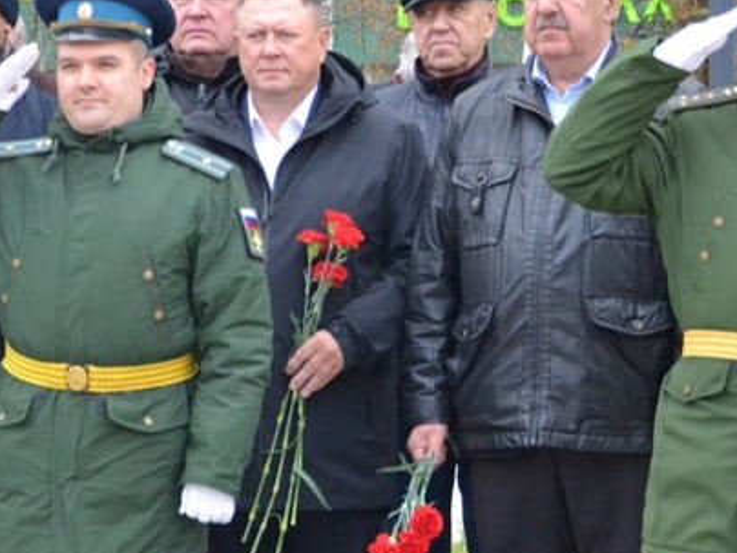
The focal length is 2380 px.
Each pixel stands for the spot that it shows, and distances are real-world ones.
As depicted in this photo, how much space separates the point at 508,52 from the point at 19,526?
37.1m

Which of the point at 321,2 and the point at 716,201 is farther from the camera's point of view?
the point at 321,2

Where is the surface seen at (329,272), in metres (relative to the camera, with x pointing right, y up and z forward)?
(-0.10, 0.01, 6.34)

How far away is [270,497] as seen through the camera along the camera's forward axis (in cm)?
629

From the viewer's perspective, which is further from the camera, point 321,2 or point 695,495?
point 321,2

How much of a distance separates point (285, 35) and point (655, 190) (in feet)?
4.15

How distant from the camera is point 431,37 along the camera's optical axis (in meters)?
7.36

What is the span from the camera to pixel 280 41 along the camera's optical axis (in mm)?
6428

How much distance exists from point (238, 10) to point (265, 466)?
1.38 m

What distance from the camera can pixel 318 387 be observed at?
20.6ft

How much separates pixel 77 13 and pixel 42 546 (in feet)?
4.38

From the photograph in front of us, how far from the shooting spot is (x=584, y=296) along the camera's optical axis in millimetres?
6121

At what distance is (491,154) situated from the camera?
6.34m

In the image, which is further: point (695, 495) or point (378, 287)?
point (378, 287)

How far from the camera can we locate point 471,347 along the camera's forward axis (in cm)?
630

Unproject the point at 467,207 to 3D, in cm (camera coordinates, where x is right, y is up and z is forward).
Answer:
(26, 18, 633)

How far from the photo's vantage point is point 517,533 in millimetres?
6264

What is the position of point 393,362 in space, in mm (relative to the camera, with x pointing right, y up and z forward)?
(67, -232, 6465)

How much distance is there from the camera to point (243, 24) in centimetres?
649

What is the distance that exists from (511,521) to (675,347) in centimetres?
63

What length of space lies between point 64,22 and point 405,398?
137 centimetres
